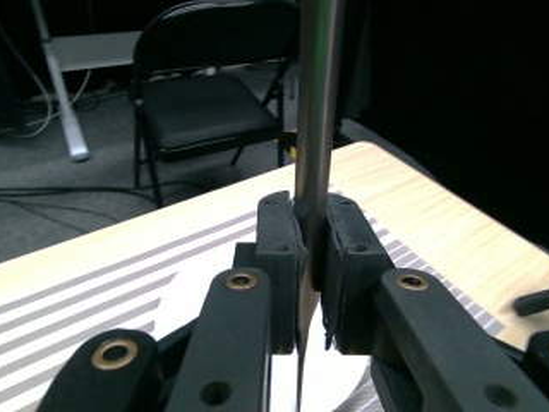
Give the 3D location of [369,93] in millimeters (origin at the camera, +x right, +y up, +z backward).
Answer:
(405, 478, -1583)

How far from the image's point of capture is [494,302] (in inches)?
16.23

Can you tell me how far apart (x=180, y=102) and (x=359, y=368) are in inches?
40.55

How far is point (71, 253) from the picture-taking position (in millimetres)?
419

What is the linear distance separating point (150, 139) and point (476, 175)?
1.040 metres

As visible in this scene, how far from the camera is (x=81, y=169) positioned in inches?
62.25

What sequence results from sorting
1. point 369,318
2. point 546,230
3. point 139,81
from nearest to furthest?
point 369,318 < point 139,81 < point 546,230

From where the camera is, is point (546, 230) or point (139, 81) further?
point (546, 230)

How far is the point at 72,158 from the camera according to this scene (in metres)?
1.602

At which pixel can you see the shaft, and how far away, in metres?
[314, 103], 0.079 metres

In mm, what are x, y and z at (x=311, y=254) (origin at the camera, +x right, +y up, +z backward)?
(9, -13, -96)

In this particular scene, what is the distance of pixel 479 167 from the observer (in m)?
1.214

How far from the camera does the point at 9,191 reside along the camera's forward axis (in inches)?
56.72

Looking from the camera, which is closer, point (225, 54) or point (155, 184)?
point (225, 54)

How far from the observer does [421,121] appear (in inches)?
54.25

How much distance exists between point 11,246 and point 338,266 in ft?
4.843

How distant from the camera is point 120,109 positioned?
2.005m

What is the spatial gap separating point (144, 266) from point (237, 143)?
0.741 meters
